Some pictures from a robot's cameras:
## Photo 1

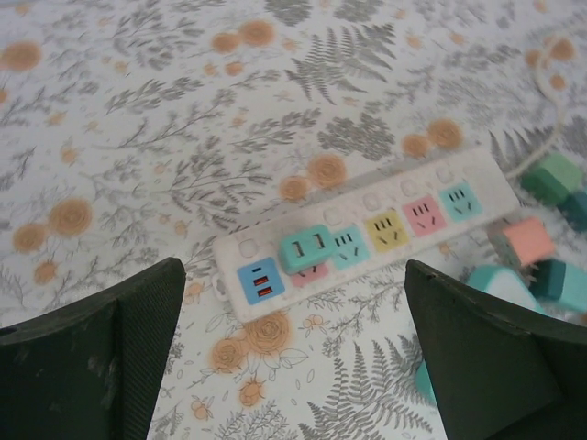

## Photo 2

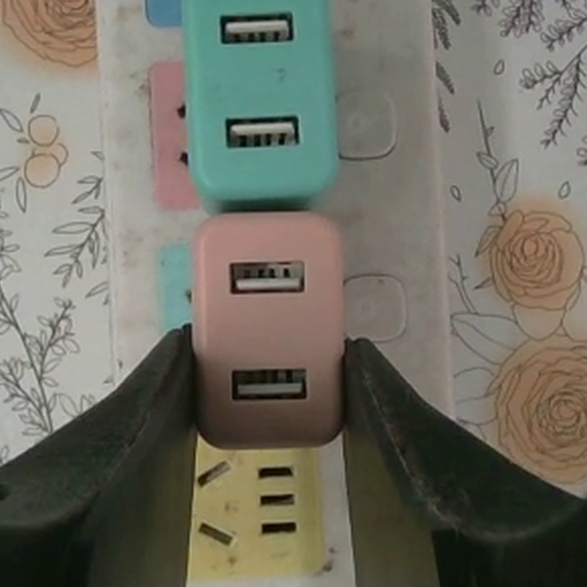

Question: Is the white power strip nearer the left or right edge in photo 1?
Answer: right

